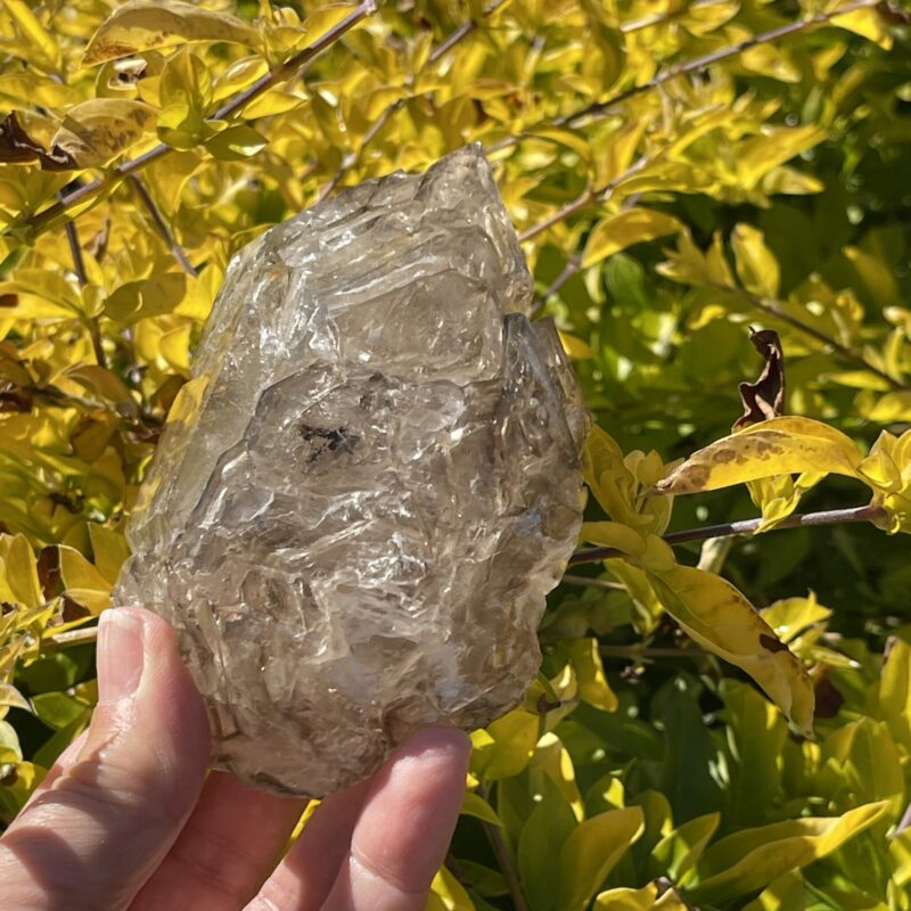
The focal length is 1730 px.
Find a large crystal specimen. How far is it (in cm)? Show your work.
Position in the image: (366, 479)
Opposite edges: (293, 789), (448, 156)
Size in the image = sqrt((448 - 293)**2 + (789 - 156)**2) = 652 px
Real size ~ 13.0 cm
Distance = focal length * real size / size in the image = 1730 * 13.0 / 652 = 34.5 cm
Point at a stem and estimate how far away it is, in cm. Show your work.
Position in the image: (745, 528)
Opposite edges: (569, 558), (881, 508)
Size in the image = sqrt((881 - 569)**2 + (558 - 508)**2) = 316 px
Real size ~ 6.3 cm
Distance = focal length * real size / size in the image = 1730 * 6.3 / 316 = 34.5 cm
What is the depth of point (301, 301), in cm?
35.8
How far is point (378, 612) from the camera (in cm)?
34.0
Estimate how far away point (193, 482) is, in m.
0.35
